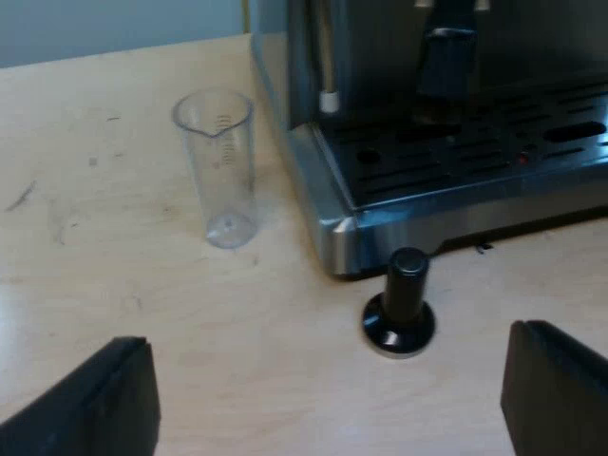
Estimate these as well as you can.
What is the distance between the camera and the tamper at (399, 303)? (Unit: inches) ~14.1 in
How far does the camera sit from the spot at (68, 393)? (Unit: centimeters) ~9.1 cm
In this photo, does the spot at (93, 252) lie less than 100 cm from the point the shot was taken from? yes
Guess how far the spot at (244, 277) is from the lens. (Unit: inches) ~16.8 in
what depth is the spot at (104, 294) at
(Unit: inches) ~16.4 in
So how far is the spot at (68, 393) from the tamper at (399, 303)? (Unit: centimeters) ~28.2 cm
